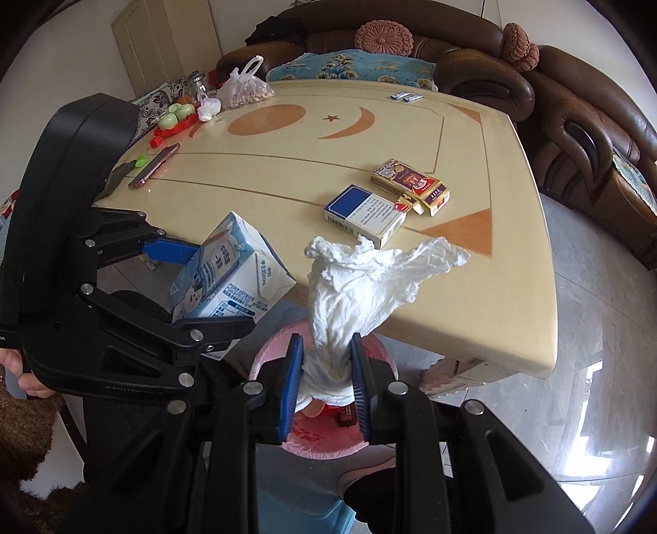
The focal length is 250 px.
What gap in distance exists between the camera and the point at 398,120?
0.469 m

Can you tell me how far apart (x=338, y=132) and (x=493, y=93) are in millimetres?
906

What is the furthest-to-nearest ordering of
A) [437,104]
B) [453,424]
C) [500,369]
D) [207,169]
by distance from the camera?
1. [437,104]
2. [207,169]
3. [500,369]
4. [453,424]

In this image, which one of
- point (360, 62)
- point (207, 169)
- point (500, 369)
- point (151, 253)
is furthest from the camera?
point (360, 62)

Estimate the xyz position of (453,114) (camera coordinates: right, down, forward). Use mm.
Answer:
(331, -422, 491)

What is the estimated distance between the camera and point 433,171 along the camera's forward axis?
0.361 m

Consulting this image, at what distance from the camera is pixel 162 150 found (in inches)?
20.58

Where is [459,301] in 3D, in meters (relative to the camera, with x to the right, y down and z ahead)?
(0.146, 0.026, 0.245)

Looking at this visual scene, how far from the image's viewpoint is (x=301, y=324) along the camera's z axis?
0.456 m

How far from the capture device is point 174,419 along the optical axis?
0.056 meters

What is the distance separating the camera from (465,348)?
0.748 ft

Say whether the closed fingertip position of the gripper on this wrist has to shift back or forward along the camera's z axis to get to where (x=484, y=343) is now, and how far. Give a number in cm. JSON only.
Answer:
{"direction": "forward", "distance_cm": 8.9}

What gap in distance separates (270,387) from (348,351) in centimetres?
4.2

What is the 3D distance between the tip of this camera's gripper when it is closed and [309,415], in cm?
48.7

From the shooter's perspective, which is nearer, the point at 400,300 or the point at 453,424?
the point at 453,424

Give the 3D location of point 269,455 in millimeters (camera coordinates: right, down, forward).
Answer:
(-151, 484, 552)

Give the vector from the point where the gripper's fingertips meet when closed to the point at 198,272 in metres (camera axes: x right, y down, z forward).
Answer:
(-0.084, -0.040, 0.021)

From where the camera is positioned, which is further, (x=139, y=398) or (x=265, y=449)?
(x=265, y=449)

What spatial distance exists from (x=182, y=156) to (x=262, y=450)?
2.616 ft

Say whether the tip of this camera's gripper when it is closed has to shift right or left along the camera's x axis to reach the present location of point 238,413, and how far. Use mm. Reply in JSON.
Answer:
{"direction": "left", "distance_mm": 27}

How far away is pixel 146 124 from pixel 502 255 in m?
2.094

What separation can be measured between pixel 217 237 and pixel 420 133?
469 mm

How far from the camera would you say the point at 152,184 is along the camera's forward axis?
0.454 meters

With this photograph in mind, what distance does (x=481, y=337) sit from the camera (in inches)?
8.71

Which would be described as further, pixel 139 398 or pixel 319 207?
pixel 319 207

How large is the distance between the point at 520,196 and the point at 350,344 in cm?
42.2

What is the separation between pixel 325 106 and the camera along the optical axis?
1.781ft
